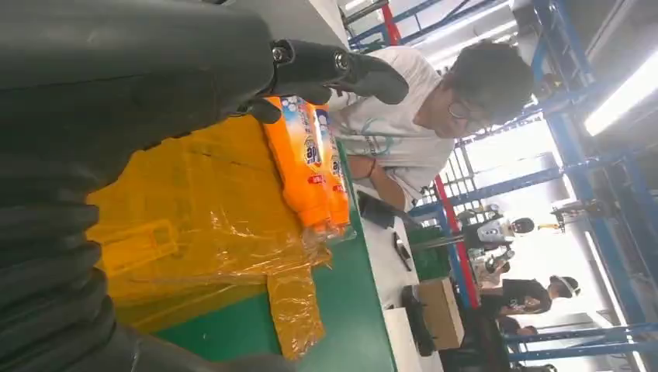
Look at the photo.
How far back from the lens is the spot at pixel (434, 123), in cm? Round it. 95 cm.
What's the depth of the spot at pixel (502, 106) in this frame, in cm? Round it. 80 cm.
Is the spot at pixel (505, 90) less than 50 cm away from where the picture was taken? Nope.
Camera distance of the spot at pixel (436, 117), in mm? 934 mm.
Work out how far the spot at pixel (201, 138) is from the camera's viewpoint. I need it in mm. 417 mm.
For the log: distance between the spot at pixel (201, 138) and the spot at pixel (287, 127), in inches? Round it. 5 in.
